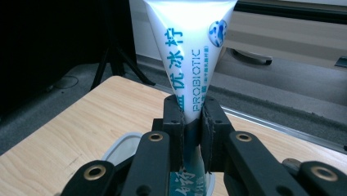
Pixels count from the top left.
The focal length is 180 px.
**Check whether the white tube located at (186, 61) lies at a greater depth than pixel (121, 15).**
no

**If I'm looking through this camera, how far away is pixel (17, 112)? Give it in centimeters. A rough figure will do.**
about 133 cm

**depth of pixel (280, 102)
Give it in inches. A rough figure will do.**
about 52 in

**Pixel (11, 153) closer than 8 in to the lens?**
no

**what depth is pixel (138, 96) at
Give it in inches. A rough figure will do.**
about 20 in

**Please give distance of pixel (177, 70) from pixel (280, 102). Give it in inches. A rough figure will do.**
about 58 in

